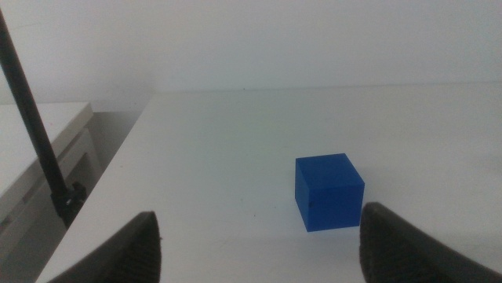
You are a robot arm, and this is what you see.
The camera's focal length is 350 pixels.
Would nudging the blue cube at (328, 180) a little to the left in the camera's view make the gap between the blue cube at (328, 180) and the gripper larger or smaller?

smaller

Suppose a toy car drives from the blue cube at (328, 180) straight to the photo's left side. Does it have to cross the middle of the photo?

yes

